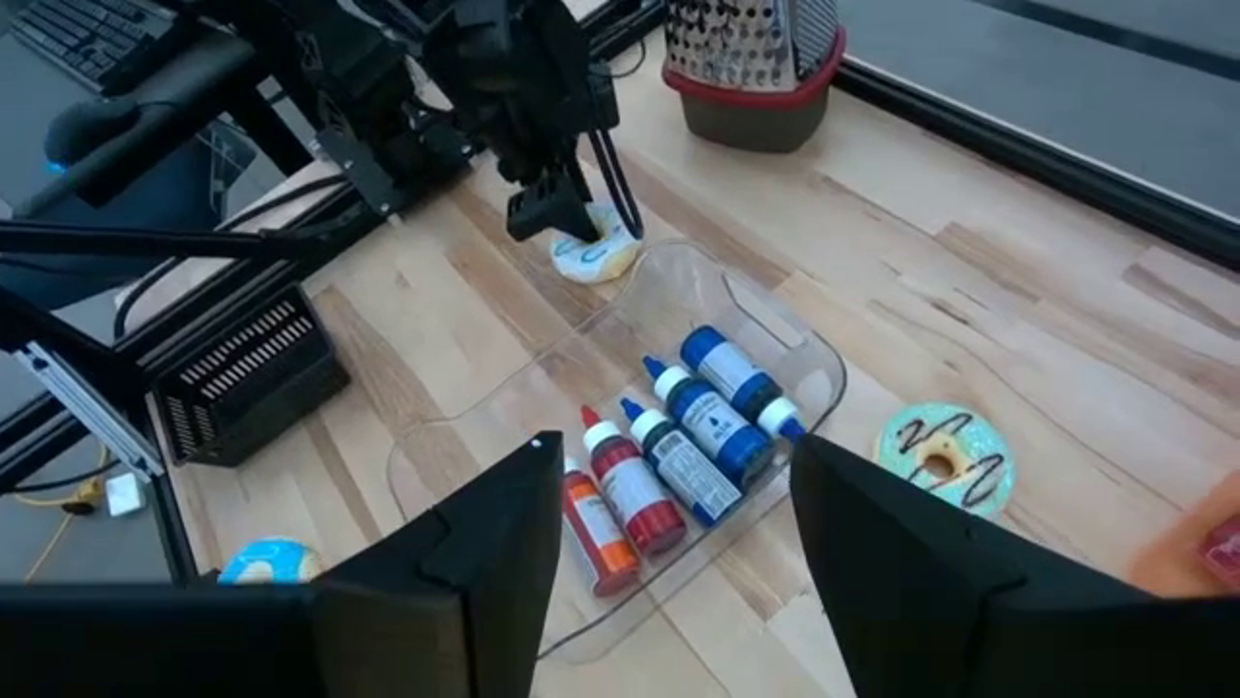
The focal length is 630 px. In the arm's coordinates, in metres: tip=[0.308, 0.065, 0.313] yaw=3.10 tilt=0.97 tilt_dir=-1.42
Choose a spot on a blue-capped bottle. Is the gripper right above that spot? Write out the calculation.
Blue-capped bottle: pixel (729, 439)
Going straight down, the gripper lands at: (785, 676)
Offset right in the picture ≈ -0.017 m
Offset up in the picture ≈ 0.139 m
Picture right, in the arm's axes = (cos(yaw), sin(yaw)) = (cos(3.10), sin(3.10)) = (-0.999, 0.042)
Picture up, in the arm's axes = (-sin(yaw), cos(yaw)) = (-0.042, -0.999)
Move = offset right * picture right + offset up * picture up = -0.017 * (-0.999, 0.042) + 0.139 * (-0.042, -0.999) = (0.011, -0.140) m
Target = tip + move = (0.308, 0.065) + (0.011, -0.140) = (0.319, -0.075) m
Length of the move = sqrt(0.011^2 + (-0.140)^2) = 0.140 m
Lined up (within 0.02 m)? 0.140 >= 0.02, so no
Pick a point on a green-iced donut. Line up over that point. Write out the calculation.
Green-iced donut: pixel (932, 429)
Going straight down, the gripper lands at: (785, 676)
Offset right in the picture ≈ 0.112 m
Offset up in the picture ≈ 0.137 m
Picture right, in the arm's axes = (cos(yaw), sin(yaw)) = (cos(3.10), sin(3.10)) = (-0.999, 0.042)
Picture up, in the arm's axes = (-sin(yaw), cos(yaw)) = (-0.042, -0.999)
Move = offset right * picture right + offset up * picture up = 0.112 * (-0.999, 0.042) + 0.137 * (-0.042, -0.999) = (-0.118, -0.132) m
Target = tip + move = (0.308, 0.065) + (-0.118, -0.132) = (0.190, -0.067) m
Length of the move = sqrt((-0.118)^2 + (-0.132)^2) = 0.177 m
Already lined up (within 0.02 m)? 0.177 >= 0.02, so no
